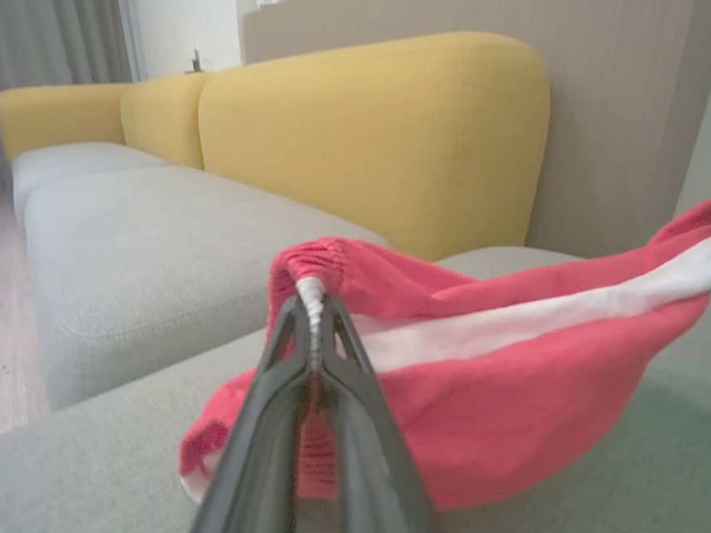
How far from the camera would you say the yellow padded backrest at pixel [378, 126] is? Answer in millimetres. About 773 mm
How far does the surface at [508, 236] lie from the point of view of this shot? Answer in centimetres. About 85.4 cm
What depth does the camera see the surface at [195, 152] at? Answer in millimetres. About 1483 mm
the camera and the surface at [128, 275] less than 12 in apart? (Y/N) N
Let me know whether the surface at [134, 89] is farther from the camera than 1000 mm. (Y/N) Y
